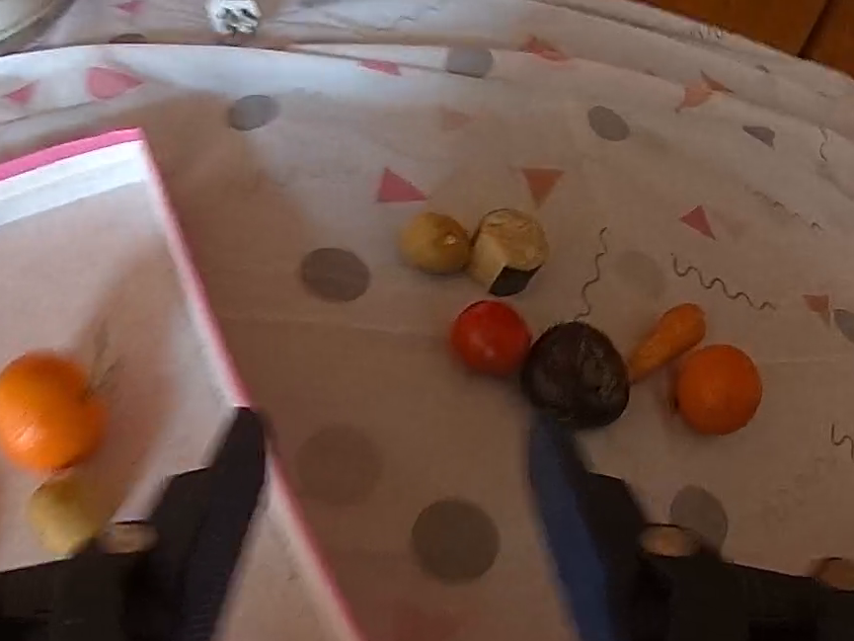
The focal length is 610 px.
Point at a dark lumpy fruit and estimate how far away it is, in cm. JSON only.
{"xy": [573, 373], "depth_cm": 21.8}
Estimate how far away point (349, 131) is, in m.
0.314
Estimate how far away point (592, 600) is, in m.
0.072
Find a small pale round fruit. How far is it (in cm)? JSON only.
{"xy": [435, 244], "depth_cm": 25.3}
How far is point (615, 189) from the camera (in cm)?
32.6
